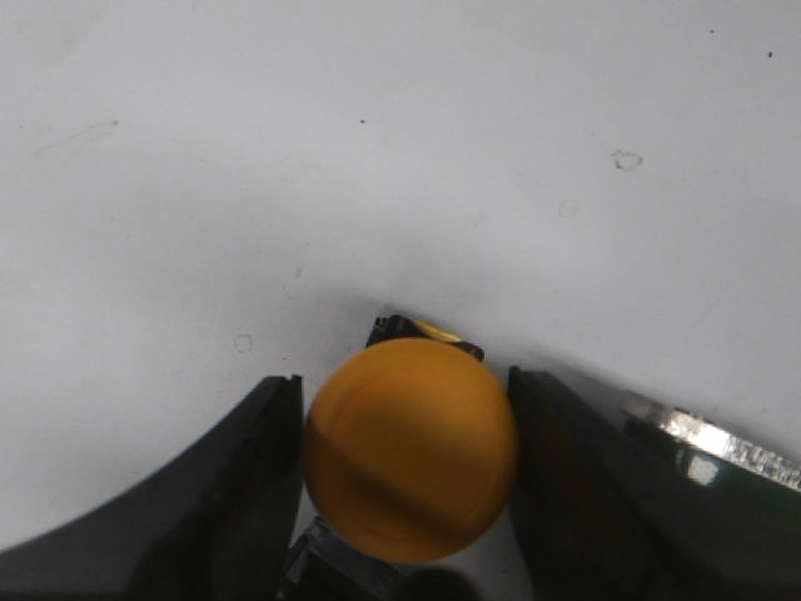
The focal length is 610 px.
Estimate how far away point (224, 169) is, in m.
0.181
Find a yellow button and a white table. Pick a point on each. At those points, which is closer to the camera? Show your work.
Yellow button: pixel (412, 448), depth ≈ 10.6 cm
White table: pixel (377, 150), depth ≈ 18.4 cm
Comparison: 10.6 < 18.4
Answer: yellow button
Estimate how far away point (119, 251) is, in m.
0.178
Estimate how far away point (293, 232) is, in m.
0.181
